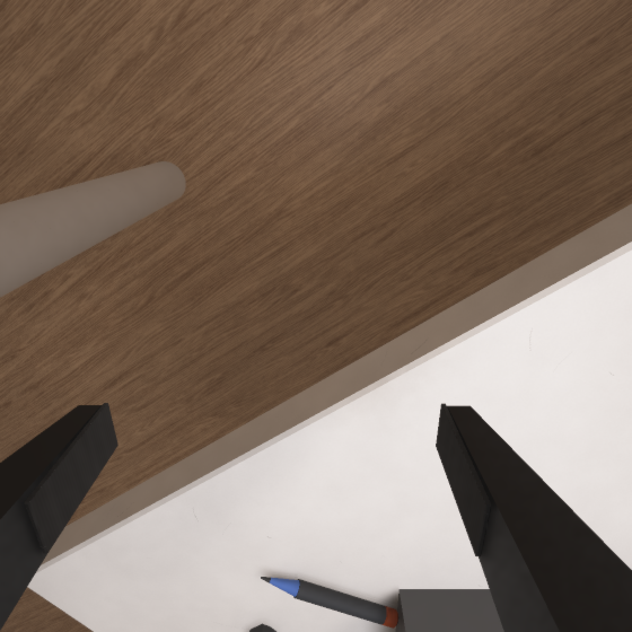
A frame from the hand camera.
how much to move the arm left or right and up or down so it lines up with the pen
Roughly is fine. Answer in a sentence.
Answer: Aiming the tool tip at the pen without moving forward requires 24 millimetres to the right and 160 millimetres down.
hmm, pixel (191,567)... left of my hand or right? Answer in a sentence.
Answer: Aligning the TCP with pixel (191,567) requires a shift to the left.
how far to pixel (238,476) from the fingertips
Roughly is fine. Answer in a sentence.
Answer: The separation between the fingertips and pixel (238,476) measures 96 millimetres.
